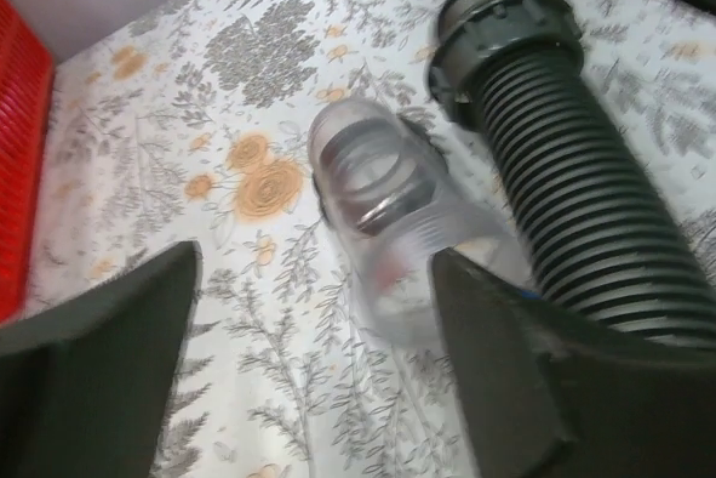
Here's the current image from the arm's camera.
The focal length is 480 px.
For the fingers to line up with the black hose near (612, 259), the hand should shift 8 cm right.
